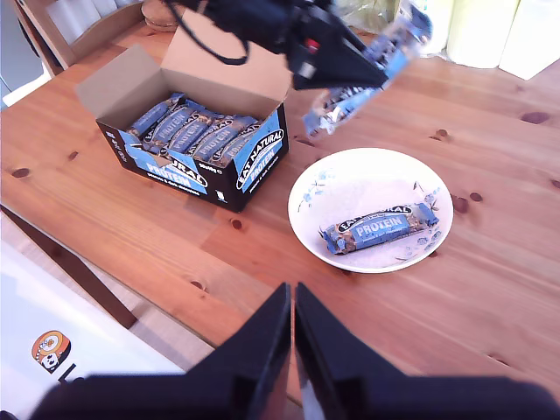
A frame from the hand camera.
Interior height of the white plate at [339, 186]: 3.0 centimeters
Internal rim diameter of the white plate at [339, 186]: 18.2 centimeters
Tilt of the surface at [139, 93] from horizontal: 90°
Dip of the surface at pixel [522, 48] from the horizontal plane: 86°
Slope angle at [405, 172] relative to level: 51°
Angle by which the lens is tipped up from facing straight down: 40°
